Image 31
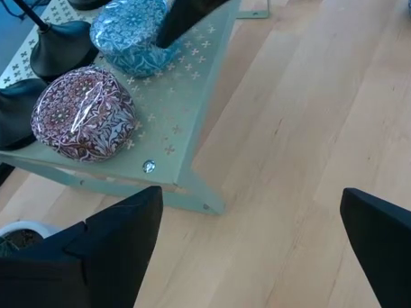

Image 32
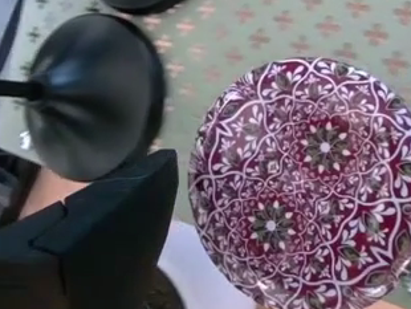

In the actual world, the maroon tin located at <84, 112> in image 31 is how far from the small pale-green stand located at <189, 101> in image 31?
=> 7.3 cm.
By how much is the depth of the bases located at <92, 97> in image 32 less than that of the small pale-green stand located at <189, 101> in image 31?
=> 6.6 cm.
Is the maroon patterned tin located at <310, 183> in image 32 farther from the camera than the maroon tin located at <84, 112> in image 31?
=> No.
